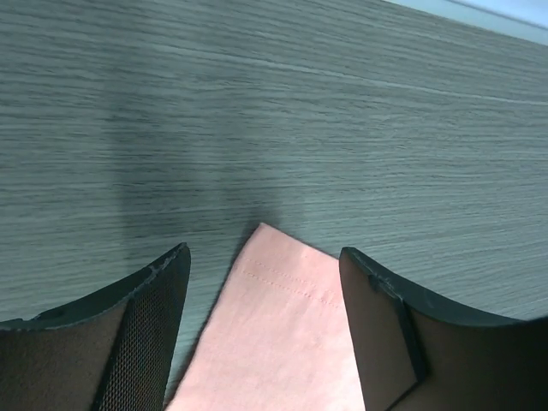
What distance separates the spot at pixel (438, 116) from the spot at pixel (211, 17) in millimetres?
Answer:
roughly 145 millimeters
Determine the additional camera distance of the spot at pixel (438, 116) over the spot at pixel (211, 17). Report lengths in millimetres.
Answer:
roughly 60 millimeters
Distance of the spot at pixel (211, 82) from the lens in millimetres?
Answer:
roughly 151 millimeters
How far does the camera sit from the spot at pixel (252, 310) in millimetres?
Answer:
roughly 178 millimeters
